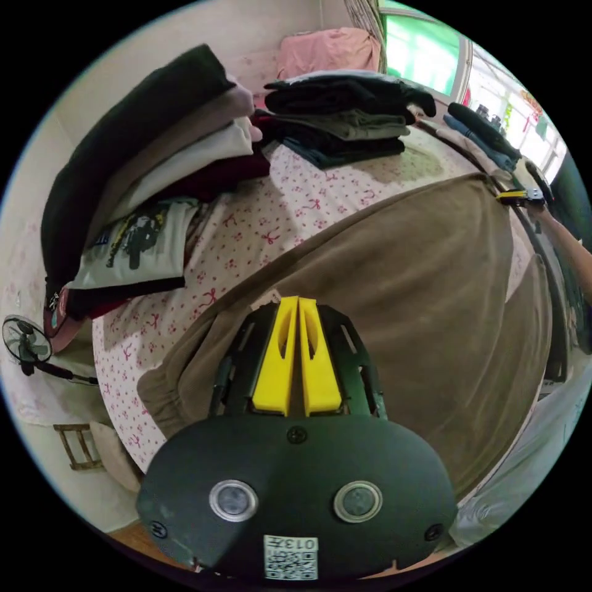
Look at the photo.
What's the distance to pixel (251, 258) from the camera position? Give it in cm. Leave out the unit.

23.6

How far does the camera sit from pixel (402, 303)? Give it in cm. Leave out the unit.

19.4

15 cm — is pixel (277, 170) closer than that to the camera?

No.

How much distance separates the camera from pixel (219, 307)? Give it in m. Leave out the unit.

0.192

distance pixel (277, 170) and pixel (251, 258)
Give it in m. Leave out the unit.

0.218

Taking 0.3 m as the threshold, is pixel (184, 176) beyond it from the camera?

No.

